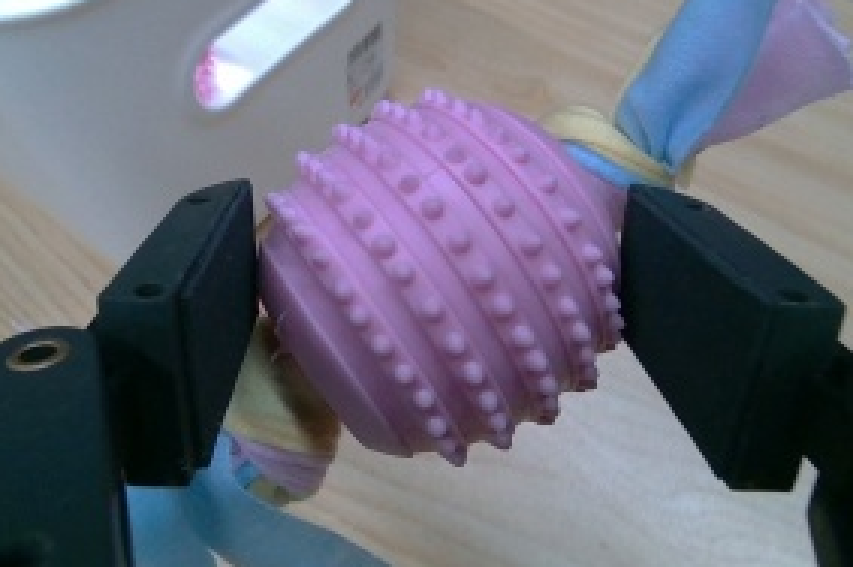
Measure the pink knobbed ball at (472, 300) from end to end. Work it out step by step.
Physical size ≈ 5.1 cm
Edges: (342, 126), (556, 411)
Apparent size = √((556 - 342)² + (411 - 126)²) = 356 px
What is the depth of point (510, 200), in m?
0.086
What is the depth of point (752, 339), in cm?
7.0
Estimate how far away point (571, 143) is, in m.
0.103
